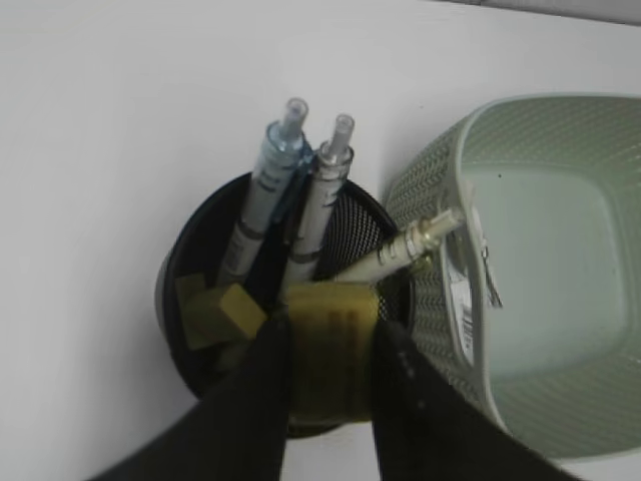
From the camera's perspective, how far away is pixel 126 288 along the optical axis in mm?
226

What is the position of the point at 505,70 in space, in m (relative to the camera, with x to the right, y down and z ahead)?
(0.123, -0.101, 0.330)

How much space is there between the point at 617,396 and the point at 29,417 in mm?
288

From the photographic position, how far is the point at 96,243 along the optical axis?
22.5 cm

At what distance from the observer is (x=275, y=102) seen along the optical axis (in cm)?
26.7

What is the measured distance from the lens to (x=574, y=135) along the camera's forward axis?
273 millimetres

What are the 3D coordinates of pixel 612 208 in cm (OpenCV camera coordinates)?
(19.5, -0.9, 33.3)

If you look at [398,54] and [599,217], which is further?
[599,217]

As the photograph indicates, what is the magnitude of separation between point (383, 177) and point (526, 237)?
0.340 ft

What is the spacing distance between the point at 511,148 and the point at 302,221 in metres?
0.169

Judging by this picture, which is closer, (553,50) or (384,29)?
(384,29)

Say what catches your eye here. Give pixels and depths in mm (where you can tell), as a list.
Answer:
- dull yellow eraser (332, 363): 112 mm
- pen holder (189, 300)
- small yellow block (228, 310)

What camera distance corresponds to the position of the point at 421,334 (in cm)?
22.6

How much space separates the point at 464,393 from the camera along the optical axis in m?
0.193

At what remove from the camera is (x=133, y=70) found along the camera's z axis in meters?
0.241

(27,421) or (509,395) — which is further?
(509,395)

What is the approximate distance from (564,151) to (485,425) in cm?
26.2

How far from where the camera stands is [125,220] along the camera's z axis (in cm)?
23.0
